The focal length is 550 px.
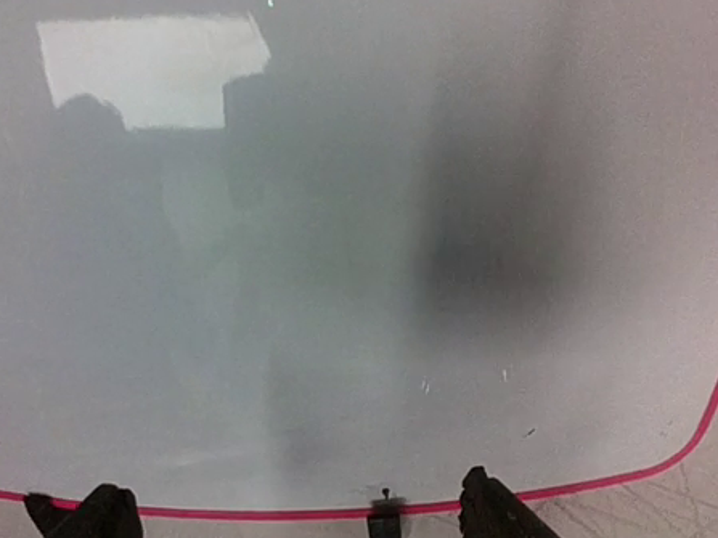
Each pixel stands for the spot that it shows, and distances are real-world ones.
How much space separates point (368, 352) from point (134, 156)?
0.327 ft

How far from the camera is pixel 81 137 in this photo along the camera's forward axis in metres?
0.14

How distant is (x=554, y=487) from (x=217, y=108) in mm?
200

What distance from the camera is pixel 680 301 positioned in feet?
0.58

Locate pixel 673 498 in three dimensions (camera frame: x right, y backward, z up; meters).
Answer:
(0.155, -0.226, -0.112)

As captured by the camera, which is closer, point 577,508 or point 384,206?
point 384,206

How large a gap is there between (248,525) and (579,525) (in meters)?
0.15

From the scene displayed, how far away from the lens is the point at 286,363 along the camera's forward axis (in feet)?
0.63

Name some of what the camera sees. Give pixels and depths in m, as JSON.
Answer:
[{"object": "small black clip", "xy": [386, 533], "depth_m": 0.218}]

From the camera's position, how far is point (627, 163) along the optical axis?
15.8 centimetres

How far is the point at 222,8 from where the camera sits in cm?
13.2

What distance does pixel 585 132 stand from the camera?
15.4 cm

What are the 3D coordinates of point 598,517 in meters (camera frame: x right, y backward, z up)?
(0.114, -0.227, -0.116)

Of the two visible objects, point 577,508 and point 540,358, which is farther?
point 577,508

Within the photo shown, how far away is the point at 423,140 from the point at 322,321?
68mm

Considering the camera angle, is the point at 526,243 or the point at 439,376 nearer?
the point at 526,243

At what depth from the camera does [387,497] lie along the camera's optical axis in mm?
220

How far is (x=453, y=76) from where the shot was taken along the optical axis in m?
0.15
